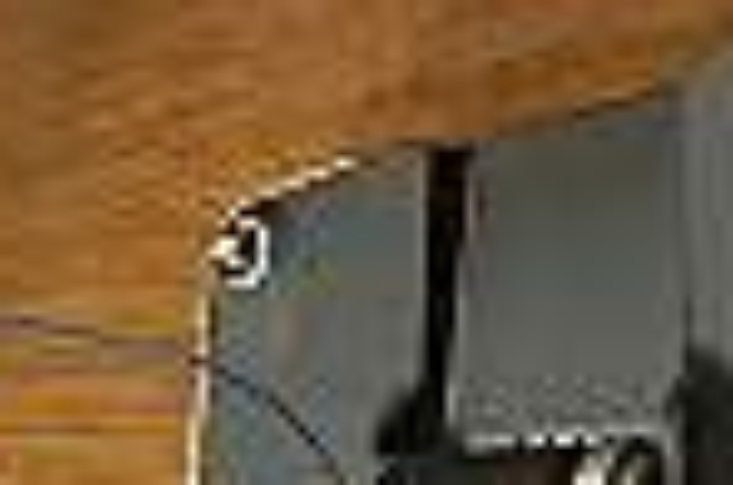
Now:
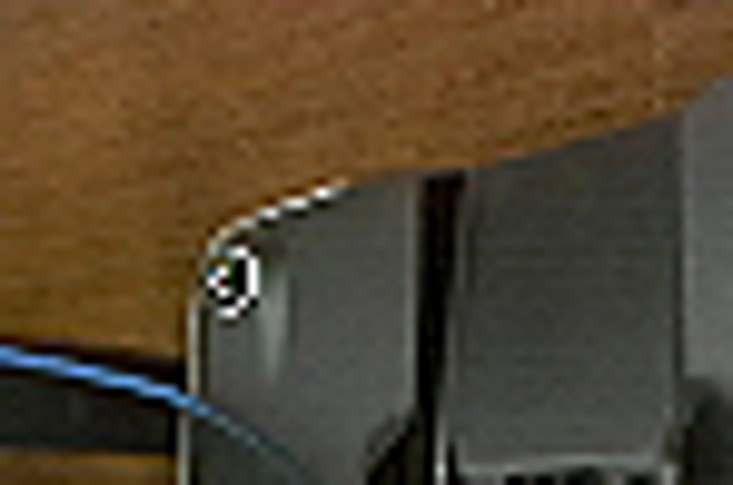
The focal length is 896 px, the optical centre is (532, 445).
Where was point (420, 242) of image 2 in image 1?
[429, 214]
